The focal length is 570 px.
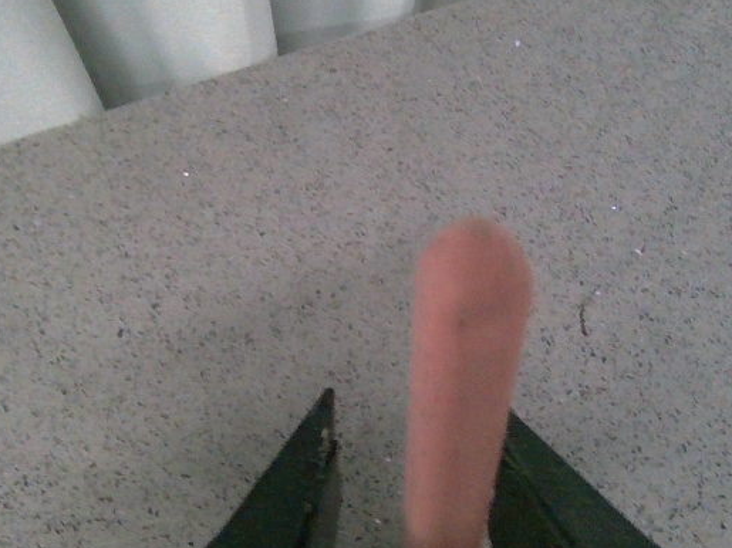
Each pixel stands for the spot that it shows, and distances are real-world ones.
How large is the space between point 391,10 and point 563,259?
206 mm

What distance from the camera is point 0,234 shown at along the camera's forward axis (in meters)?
0.272

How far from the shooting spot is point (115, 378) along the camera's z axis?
0.800 feet

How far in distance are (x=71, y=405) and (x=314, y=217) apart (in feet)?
0.462

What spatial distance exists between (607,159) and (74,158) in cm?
28.9

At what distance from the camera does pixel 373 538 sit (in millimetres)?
221

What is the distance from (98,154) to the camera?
0.977 feet

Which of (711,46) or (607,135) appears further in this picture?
(711,46)

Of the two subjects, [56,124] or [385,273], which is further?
[56,124]

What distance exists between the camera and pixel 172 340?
0.253 m

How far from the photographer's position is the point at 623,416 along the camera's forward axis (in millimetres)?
250

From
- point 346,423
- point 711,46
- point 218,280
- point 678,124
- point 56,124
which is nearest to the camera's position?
point 346,423

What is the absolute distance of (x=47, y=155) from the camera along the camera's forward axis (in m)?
0.295

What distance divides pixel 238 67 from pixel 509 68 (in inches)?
6.43

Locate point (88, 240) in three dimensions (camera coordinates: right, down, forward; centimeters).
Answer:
(-13.7, -1.7, 27.4)

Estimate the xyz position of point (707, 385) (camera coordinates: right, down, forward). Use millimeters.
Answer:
(154, 51, 259)

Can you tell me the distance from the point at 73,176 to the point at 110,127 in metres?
0.036

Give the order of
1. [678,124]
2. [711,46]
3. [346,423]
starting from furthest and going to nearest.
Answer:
1. [711,46]
2. [678,124]
3. [346,423]

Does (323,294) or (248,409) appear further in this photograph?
(323,294)

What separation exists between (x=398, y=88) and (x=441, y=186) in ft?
0.238

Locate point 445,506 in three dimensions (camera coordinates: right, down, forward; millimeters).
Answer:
(9, 26, 64)

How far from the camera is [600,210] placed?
29.9cm

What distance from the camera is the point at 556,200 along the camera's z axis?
30.1cm
